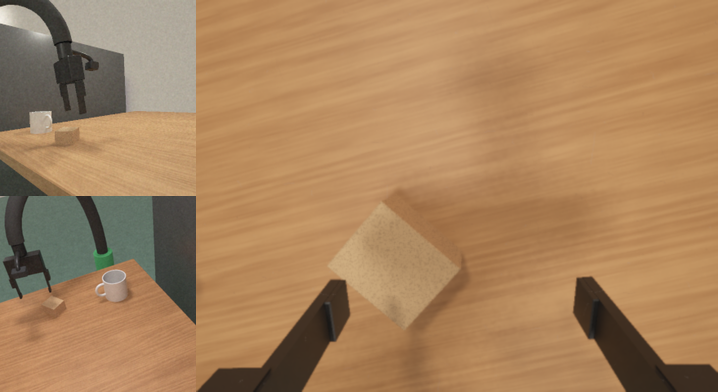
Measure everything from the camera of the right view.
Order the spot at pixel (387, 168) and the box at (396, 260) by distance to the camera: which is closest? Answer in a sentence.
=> Comparing the spot at pixel (387, 168) with the box at (396, 260), the nearer to the camera is the box at (396, 260).
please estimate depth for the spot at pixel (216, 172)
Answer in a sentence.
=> The camera sees the spot at pixel (216, 172) at a depth of 22.3 cm.
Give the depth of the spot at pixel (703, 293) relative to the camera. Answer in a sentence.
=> From the lens, the spot at pixel (703, 293) is about 22.0 cm away.
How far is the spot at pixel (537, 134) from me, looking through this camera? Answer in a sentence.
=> By my estimate, the spot at pixel (537, 134) is 21.1 cm from the camera.
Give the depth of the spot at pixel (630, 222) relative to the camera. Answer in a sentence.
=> The camera is separated from the spot at pixel (630, 222) by 21.6 cm.
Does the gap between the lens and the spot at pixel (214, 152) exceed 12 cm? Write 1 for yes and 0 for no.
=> 1
